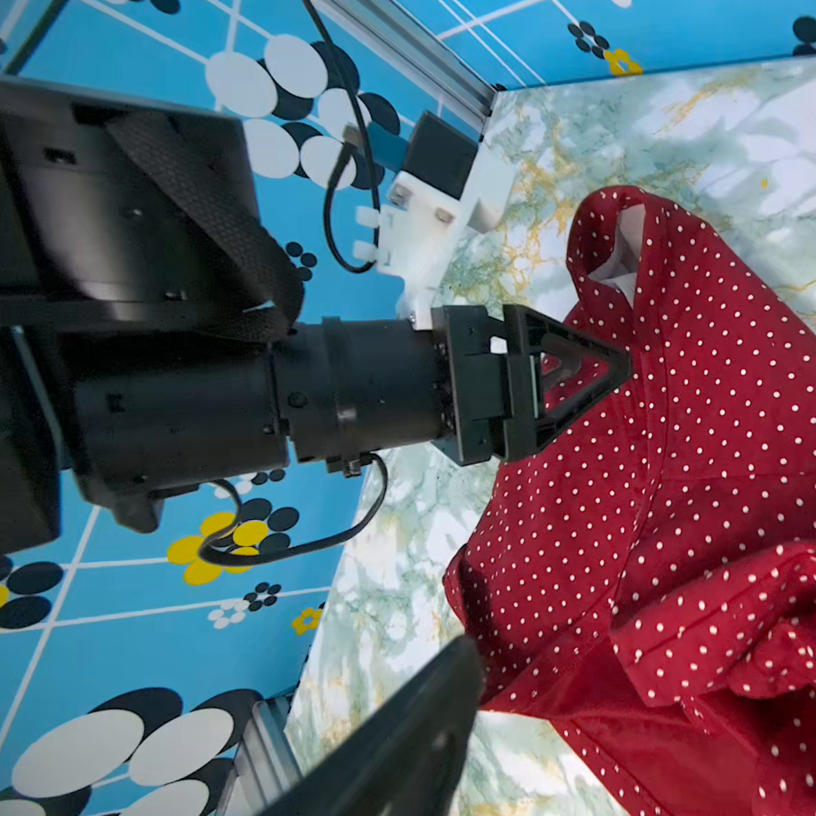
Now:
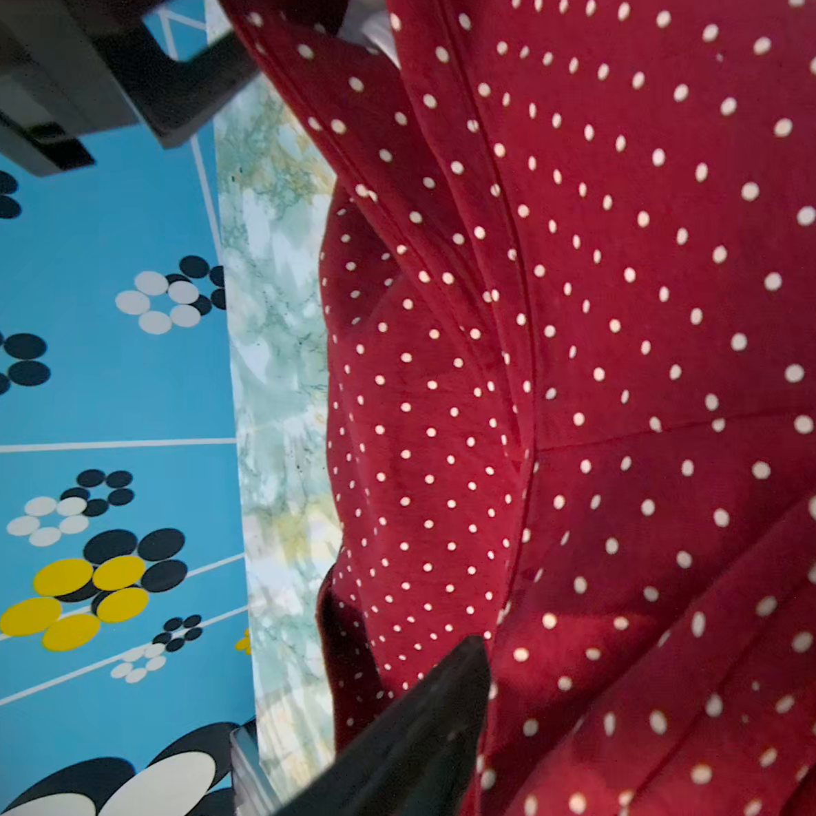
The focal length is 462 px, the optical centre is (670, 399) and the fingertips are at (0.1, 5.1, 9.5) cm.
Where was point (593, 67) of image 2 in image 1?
[720, 329]
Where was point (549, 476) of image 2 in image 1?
[666, 491]
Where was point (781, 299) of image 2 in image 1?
[782, 434]
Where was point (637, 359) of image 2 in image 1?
[720, 446]
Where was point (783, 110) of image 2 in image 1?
[791, 369]
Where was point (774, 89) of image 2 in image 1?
[789, 361]
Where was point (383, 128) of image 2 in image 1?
[615, 324]
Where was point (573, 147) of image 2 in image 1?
[705, 355]
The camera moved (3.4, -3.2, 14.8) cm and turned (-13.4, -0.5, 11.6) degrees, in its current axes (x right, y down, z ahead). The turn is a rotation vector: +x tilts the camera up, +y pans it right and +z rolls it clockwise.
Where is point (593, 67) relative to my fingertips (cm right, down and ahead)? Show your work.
Same point in image 1: (720, 329)
Lens distortion: small, but non-square pixels can throw off triangulation
Depth by eye ≈ 13.3 cm
Right of the camera ≈ -2.3 cm
Down from the camera ≈ -8.9 cm
From the fingertips = (right, down, depth) - fingertips = (-2.3, -8.9, 13.3) - (0.1, 5.1, 9.5) = (-2.4, -14.0, 3.8) cm
Would closing now pinch that exact spot? no
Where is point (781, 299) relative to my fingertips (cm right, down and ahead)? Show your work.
Same point in image 1: (782, 434)
Lens distortion: small
Without the rotation = (782, 434) rotated by (13.4, 0.5, -11.6) degrees = (782, 302)
Shift in y = 302 - 299 = 3 px, too small to triangulate
Depth by eye ≈ 11.0 cm
Right of the camera ≈ 2.6 cm
Down from the camera ≈ -2.2 cm
From the fingertips = (right, down, depth) - fingertips = (2.6, -2.2, 11.0) - (0.1, 5.1, 9.5) = (2.5, -7.3, 1.5) cm
Would closing now pinch that exact spot? no
